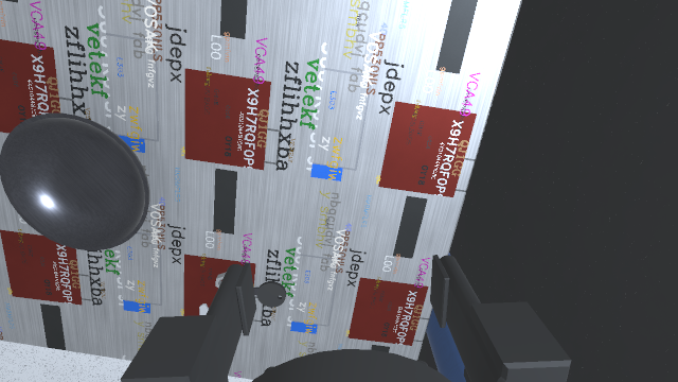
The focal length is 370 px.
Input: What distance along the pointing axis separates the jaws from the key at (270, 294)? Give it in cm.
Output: Approx. 14.5 cm.
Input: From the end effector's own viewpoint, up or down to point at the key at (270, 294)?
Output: Down.
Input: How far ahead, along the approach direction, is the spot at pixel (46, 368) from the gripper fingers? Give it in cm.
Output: Approx. 15.2 cm.
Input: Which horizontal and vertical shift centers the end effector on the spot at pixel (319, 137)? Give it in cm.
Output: Left: 1.4 cm, up: 2.7 cm.
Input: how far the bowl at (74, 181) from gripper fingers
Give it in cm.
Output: Approx. 25.6 cm.
